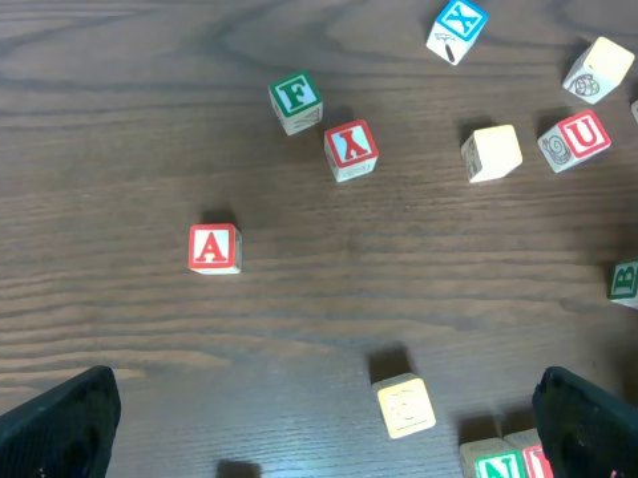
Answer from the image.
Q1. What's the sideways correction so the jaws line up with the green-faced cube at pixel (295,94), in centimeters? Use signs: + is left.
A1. 1.9

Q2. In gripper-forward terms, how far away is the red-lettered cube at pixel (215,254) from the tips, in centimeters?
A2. 18.0

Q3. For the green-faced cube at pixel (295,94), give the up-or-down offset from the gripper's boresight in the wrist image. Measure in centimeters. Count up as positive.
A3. 3.0

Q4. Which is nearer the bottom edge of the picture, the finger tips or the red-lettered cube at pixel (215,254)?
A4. the finger tips

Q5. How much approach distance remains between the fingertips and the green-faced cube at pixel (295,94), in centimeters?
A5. 25.0

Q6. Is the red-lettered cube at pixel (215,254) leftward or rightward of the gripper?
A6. left

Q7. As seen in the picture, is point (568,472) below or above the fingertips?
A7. below

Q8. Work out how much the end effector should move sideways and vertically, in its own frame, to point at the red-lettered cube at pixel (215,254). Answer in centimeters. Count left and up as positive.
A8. (7.0, -6.1)

